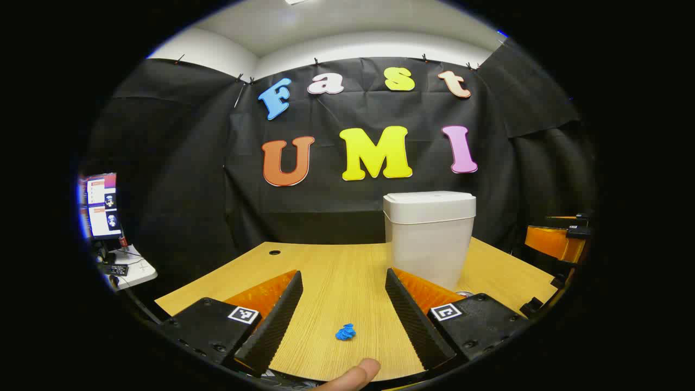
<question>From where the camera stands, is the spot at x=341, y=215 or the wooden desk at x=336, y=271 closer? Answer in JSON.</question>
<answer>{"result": "wooden desk at x=336, y=271"}</answer>
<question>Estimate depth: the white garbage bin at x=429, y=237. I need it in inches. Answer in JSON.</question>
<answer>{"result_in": 10.7}</answer>
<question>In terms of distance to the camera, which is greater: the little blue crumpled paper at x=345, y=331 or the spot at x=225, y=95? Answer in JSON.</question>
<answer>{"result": "spot at x=225, y=95"}</answer>
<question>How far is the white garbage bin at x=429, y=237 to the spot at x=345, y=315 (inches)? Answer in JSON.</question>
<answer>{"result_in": 9.5}</answer>
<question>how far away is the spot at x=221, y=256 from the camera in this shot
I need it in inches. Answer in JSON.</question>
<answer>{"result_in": 27.1}</answer>
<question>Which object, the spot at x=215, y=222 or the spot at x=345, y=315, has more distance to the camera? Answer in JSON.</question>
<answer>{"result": "spot at x=215, y=222"}</answer>
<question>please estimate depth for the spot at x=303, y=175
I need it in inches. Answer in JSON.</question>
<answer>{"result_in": 30.1}</answer>
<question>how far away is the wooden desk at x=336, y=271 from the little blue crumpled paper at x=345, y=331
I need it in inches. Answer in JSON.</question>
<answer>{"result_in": 10.0}</answer>
